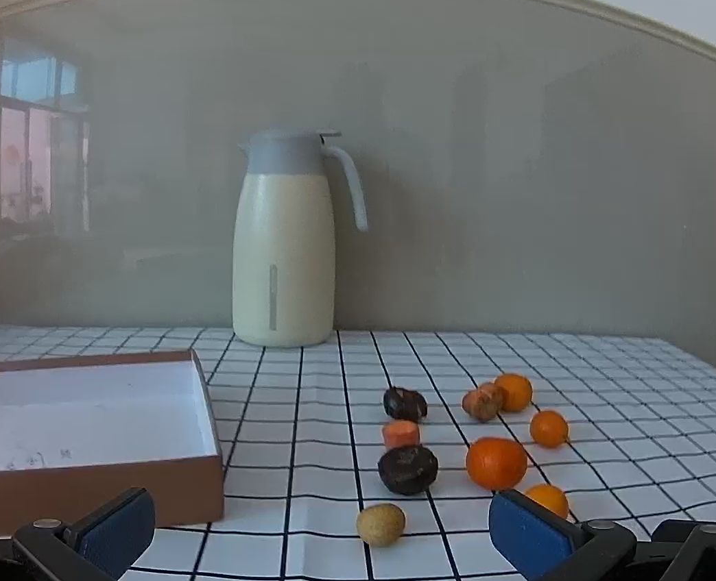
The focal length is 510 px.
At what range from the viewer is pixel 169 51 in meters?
0.67

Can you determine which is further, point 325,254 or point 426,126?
point 426,126

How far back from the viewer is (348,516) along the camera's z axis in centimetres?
29.4

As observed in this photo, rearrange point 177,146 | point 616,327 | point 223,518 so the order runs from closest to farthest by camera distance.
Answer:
1. point 223,518
2. point 177,146
3. point 616,327

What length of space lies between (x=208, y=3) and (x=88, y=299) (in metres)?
0.49

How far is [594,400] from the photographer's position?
504 millimetres

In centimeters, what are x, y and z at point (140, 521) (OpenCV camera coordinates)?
(-5.7, 5.9, 11.5)

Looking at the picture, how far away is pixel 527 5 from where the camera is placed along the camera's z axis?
69.8 centimetres

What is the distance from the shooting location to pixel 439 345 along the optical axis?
2.219ft

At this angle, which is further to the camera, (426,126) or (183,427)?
(426,126)

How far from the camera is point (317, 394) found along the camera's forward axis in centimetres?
49.4

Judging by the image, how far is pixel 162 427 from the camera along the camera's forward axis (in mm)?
386

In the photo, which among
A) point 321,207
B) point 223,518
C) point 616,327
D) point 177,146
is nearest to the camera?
point 223,518

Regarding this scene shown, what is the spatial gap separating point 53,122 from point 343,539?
2.406 feet

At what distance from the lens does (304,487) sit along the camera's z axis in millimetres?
324

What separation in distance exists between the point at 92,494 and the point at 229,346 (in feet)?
1.29

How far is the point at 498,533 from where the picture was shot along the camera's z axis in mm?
124

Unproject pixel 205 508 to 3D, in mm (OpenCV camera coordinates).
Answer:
(-89, 127, 272)

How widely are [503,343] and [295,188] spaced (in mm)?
351

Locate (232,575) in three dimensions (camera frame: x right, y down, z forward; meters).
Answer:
(-0.065, 0.146, 0.230)

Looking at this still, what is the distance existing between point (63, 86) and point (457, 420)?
0.73 metres

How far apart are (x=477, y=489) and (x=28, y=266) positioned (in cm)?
72.9

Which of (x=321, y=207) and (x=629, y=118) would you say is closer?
(x=321, y=207)
